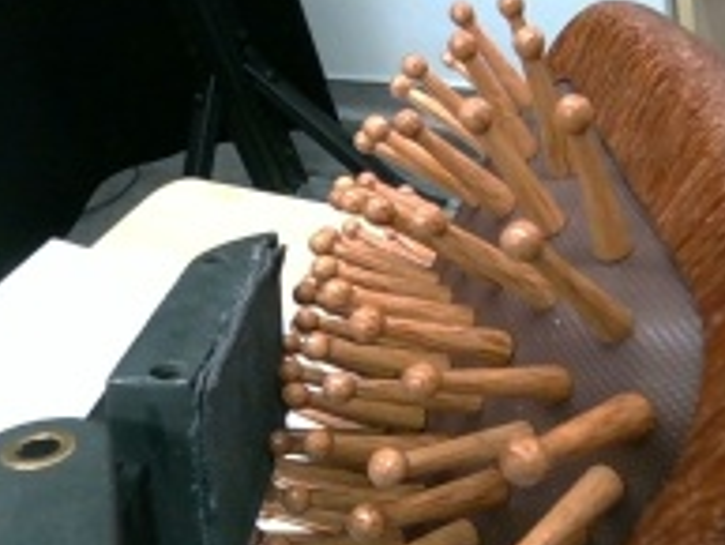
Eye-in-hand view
depth to the hairbrush @ [670, 362]: 0.082 m
3D distance between the hairbrush @ [670, 362] and the spot at [317, 467]: 0.043 m
the spot at [309, 434] distance to camera: 0.100 m
proximity winner the spot at [392, 543] vs the spot at [99, 20]: the spot at [392, 543]
